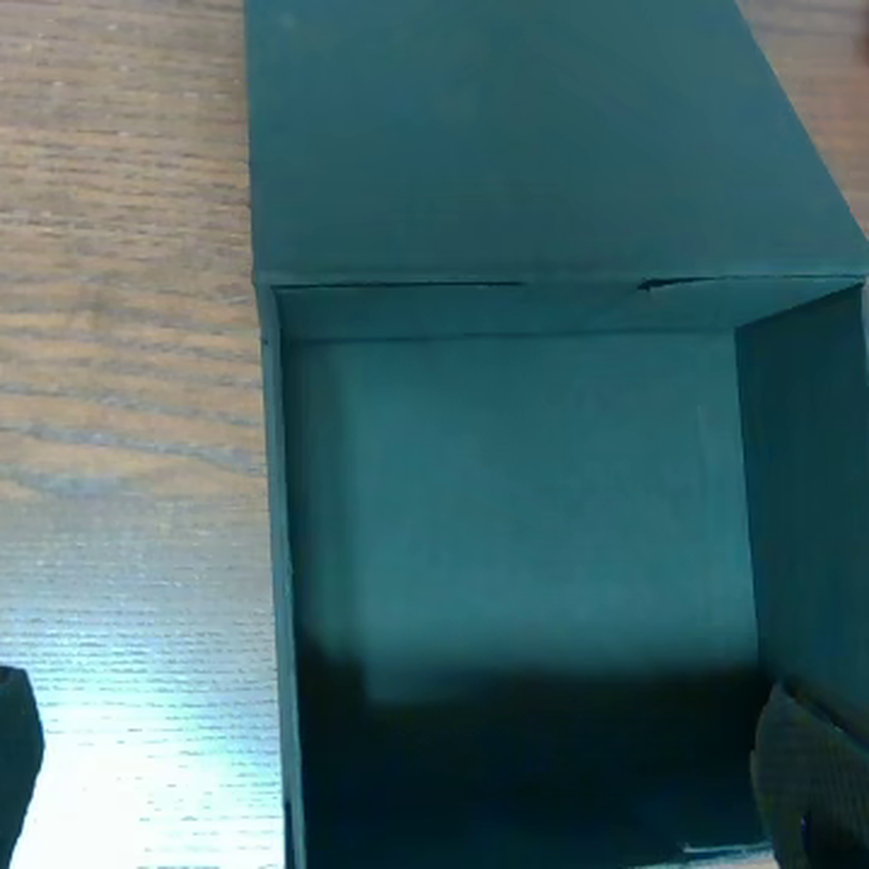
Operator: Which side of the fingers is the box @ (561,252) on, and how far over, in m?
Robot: Right 0.053 m.
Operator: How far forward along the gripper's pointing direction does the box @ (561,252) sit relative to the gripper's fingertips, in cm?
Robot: Approx. 17.2 cm.
